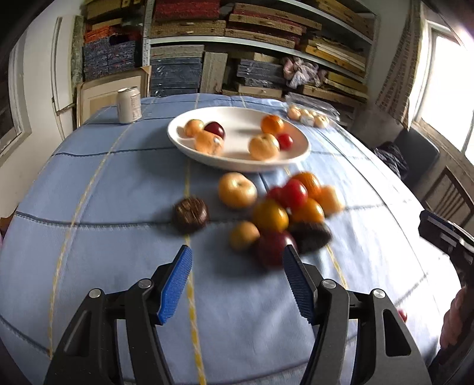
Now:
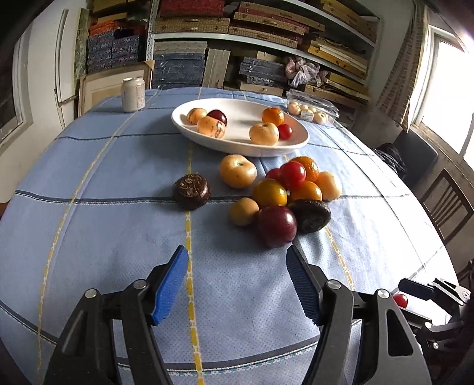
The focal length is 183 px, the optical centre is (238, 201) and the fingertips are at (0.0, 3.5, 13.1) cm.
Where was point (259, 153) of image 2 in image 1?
[258, 169]
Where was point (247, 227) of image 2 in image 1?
[247, 251]
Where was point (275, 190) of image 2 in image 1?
[276, 214]
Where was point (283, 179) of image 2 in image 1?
[283, 200]
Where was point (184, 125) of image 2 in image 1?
[181, 140]
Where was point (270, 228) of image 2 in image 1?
[270, 252]
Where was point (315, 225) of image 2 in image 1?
[316, 247]
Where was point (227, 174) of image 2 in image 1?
[225, 195]
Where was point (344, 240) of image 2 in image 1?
[345, 258]
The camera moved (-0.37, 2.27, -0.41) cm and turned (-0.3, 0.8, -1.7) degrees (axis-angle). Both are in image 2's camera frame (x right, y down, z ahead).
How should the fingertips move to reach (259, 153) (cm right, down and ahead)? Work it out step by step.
In image 1: (258, 169)
Lens distortion: small
Without the rotation = (258, 169) rotated by (0.3, -0.8, 1.7) degrees = (256, 169)
Disparity in y = 169 - 153 = 16 px
Pixels from centre = 169 - 201 = -32 px
Depth = (focal length * move down - pixels from centre * move ahead) / disparity = (183 * 2.27 - (-32) * (-0.41)) / 16 = (415.41 - 13.12) / 16 = 402.29 / 16 = 25.1 cm
Right of the camera ≈ 3.0 cm
Down from the camera ≈ -6.8 cm
Offset = (right, down, depth) - fingertips = (3.0, -6.8, 25.1) - (0.0, 3.5, 13.1) = (3.0, -10.3, 12.0) cm
Is that point where the fingertips would close? no
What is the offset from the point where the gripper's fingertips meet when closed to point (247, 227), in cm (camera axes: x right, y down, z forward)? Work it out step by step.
In image 1: (247, 251)
Lens distortion: too large to triangulate
Depth ≈ 18.3 cm
Right of the camera = (x - centre x) * depth / focal length = (247 - 238) * 18.3 / 183 = 0.9 cm
Down from the camera = (y - centre y) * depth / focal length = (227 - 201) * 18.3 / 183 = 2.6 cm
Offset = (right, down, depth) - fingertips = (0.9, 2.6, 18.3) - (0.0, 3.5, 13.1) = (0.9, -0.9, 5.2) cm
Is that point where the fingertips would close? no
